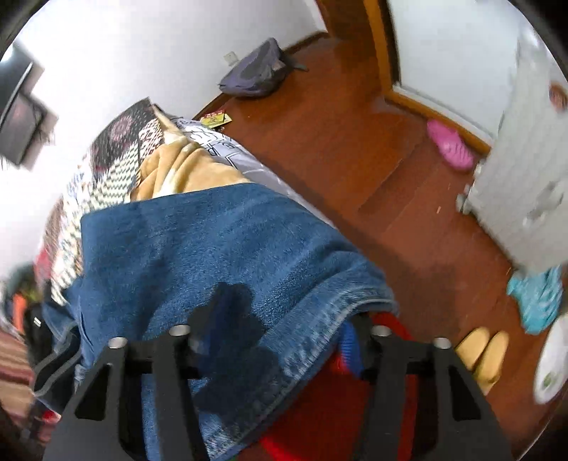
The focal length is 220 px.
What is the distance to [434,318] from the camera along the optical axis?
0.49 m

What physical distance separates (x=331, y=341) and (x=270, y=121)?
1.14 meters

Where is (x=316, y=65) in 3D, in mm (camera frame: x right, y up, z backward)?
(265, 1121, -1110)

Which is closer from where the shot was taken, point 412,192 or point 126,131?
point 126,131

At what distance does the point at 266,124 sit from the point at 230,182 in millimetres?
989

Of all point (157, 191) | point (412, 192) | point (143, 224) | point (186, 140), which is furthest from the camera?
point (412, 192)

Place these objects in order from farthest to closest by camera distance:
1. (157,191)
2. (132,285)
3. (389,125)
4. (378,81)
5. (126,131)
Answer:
(378,81) > (389,125) > (126,131) > (157,191) > (132,285)

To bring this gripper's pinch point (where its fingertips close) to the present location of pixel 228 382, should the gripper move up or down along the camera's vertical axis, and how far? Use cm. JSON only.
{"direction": "down", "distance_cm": 3.5}

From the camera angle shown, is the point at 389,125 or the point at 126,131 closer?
the point at 126,131

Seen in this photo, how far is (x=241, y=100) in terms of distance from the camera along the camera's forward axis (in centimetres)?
122.7

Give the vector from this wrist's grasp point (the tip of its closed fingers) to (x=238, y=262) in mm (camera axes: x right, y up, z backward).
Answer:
(-24, 20, -3)

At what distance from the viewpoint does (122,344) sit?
0.06 m

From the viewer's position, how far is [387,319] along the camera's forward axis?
0.10m

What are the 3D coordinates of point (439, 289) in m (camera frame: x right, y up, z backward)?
(0.487, -0.160, -0.506)

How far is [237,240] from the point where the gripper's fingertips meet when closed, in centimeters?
4.4

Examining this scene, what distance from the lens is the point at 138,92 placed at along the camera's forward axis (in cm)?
91.8

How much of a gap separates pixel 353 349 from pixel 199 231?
0.405 feet

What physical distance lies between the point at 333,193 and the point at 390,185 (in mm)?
211

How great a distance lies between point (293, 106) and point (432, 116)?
69.9 centimetres

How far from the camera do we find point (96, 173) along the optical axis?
451 millimetres

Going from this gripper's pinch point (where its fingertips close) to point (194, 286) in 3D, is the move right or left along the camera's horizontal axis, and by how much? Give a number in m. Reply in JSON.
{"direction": "left", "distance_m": 0.051}

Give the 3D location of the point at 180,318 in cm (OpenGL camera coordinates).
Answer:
(-5.6, -4.9, -11.3)

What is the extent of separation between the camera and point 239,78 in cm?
100.8

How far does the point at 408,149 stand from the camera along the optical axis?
2.252 feet

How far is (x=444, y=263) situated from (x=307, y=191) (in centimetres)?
54.7

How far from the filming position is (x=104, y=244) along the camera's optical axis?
12.1 cm

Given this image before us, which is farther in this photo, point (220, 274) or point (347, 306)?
point (220, 274)
